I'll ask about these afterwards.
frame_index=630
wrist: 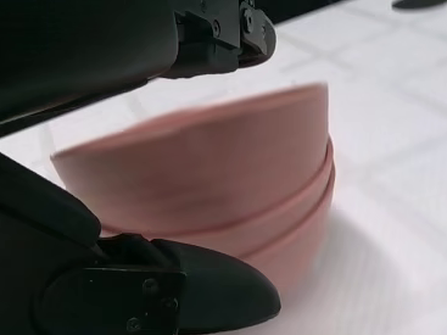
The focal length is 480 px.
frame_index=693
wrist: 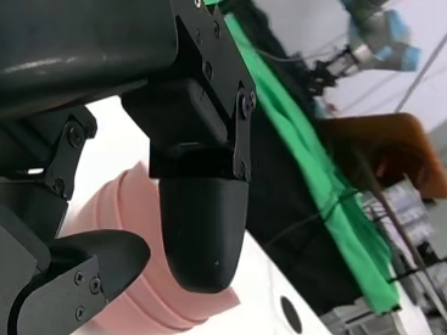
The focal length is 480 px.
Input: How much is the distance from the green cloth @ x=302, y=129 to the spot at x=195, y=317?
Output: 79.1 cm.
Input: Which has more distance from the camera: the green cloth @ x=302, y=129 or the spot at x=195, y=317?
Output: The green cloth @ x=302, y=129.
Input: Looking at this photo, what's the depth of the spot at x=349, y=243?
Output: 107.3 cm.
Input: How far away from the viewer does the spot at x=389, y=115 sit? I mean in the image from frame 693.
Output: 121.2 cm.
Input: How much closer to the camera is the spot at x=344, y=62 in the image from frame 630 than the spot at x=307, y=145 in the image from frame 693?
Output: 55.2 cm.
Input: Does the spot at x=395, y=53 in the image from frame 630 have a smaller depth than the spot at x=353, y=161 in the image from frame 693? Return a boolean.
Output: True
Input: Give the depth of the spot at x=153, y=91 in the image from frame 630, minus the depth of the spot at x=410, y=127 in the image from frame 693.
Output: -69.1 cm.
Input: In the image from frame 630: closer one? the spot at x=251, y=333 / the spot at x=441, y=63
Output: The spot at x=251, y=333.
